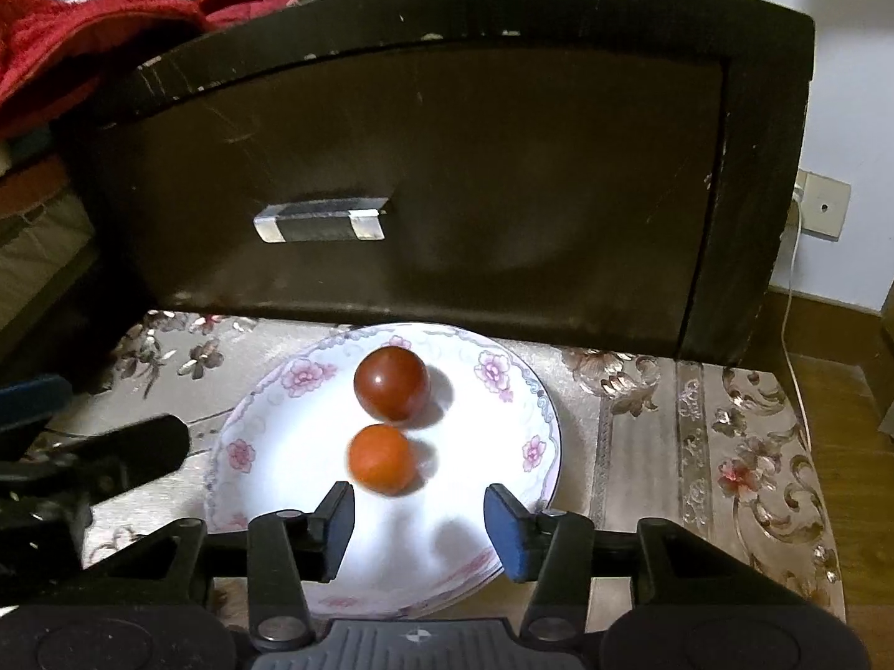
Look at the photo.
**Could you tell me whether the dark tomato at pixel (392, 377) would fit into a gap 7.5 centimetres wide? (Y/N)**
Y.

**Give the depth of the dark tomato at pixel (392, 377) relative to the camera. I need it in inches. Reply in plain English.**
The distance from the camera to the dark tomato at pixel (392, 377) is 9.4 inches.

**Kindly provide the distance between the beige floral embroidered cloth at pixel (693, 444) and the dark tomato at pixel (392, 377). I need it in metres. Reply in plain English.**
Straight-line distance, the beige floral embroidered cloth at pixel (693, 444) to the dark tomato at pixel (392, 377): 0.171 metres.

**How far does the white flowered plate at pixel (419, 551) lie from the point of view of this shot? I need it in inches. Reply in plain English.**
Measured from the camera, the white flowered plate at pixel (419, 551) is 8.1 inches away.

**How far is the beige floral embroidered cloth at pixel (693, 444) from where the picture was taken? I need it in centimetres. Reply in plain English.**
In this image, the depth of the beige floral embroidered cloth at pixel (693, 444) is roughly 22.4 centimetres.

